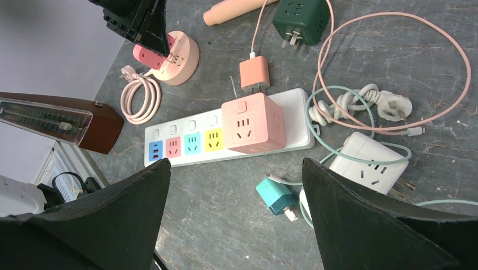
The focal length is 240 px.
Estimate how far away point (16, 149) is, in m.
0.619
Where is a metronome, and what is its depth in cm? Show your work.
Location: (80, 122)
Edges: (53, 139), (64, 97)
Span in the image = √((64 - 53)² + (139 - 97)²) = 43 px
True span ≈ 8.7 cm
Depth = focal length × true span / span in the image = 240 × 8.7 / 43 = 48.6 cm
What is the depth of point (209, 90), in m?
0.435
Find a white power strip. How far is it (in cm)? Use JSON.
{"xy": [166, 135], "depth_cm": 42.6}
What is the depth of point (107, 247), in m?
0.079
